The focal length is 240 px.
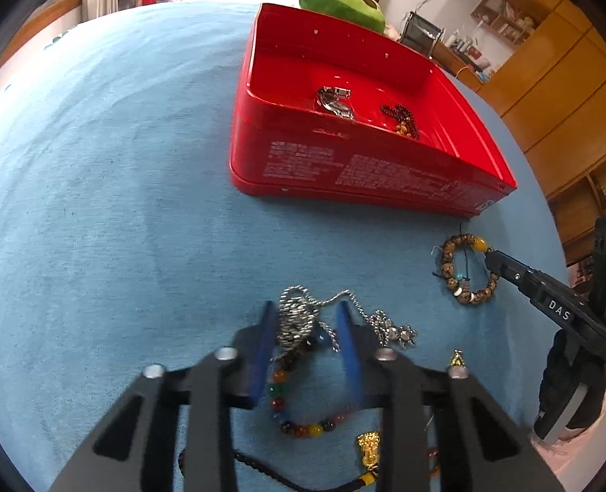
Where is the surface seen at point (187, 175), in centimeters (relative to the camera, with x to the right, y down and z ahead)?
(-7.2, -4.5, 13.7)

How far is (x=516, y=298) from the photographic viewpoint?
8.22 inches

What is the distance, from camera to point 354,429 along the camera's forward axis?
0.367 feet

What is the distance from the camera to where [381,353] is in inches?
2.96

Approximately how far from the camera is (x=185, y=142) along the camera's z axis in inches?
5.68

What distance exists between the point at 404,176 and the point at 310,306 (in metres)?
0.098

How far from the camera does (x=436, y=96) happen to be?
0.253 meters

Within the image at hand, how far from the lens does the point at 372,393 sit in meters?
0.061

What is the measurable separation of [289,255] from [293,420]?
9.3 centimetres

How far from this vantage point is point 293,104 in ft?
0.626

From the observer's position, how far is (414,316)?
0.496 feet

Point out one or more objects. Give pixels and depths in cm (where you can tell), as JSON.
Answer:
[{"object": "heaped silver chain", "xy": [295, 319]}, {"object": "silver pendant", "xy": [394, 333], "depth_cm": 13.9}, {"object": "coloured bead bracelet", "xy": [301, 429]}, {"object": "gold charm", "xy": [370, 450], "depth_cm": 10.6}, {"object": "small gold pendant", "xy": [457, 357], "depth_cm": 15.0}]

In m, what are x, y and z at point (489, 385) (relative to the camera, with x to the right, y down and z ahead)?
(0.177, 0.132, 0.153)

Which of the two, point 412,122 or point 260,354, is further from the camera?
point 412,122

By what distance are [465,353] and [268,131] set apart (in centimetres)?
21.3

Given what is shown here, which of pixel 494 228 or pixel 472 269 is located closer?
pixel 472 269

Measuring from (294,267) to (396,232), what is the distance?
0.085 meters

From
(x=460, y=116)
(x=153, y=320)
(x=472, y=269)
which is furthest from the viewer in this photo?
(x=460, y=116)
